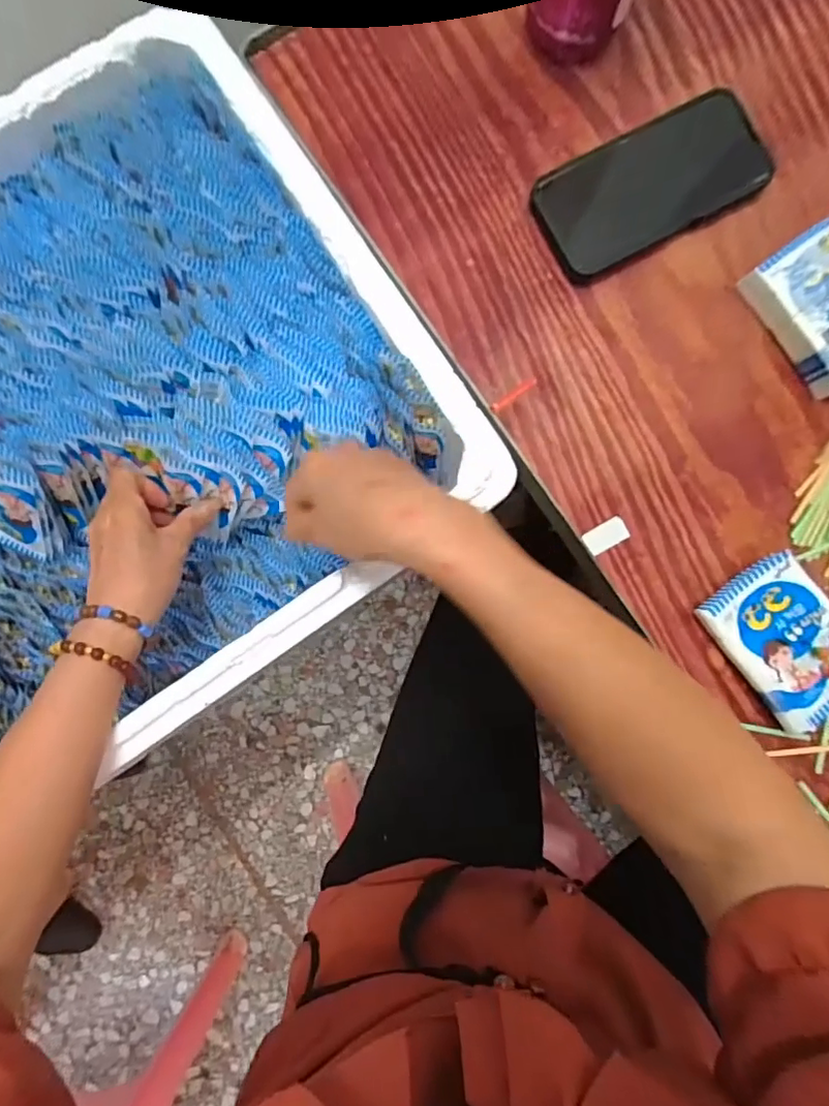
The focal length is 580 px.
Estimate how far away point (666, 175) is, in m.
0.41
